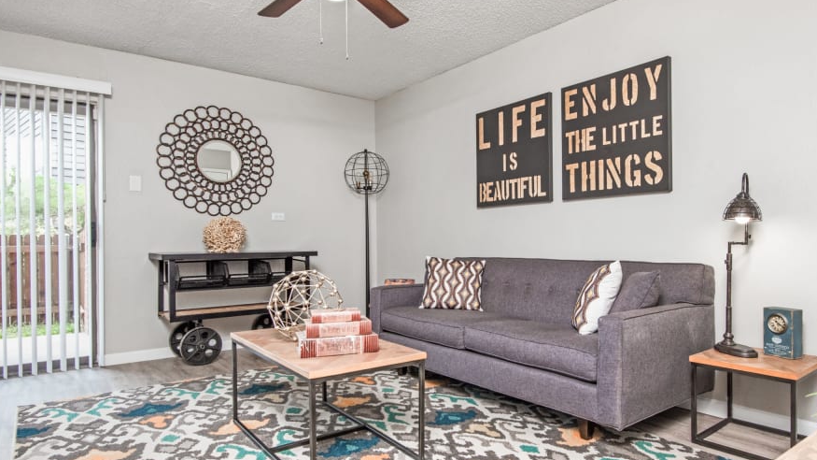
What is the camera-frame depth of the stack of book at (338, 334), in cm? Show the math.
Edges: (297, 345), (378, 338)
Physical size across the line of sight ≈ 35.8 cm
Apparent size = √((378 - 297)² + (345 - 338)²) = 81 px
Focal length ≈ 520 px
Depth = focal length · physical size / apparent size = 520 · 35.8 / 81 = 229.8 cm
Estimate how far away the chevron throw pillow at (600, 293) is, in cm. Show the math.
Edges: (618, 260), (579, 334)
Physical size across the line of sight ≈ 45.2 cm
Apparent size = √((618 - 579)² + (334 - 260)²) = 84 px
Depth = focal length · physical size / apparent size = 520 · 45.2 / 84 = 279.8 cm
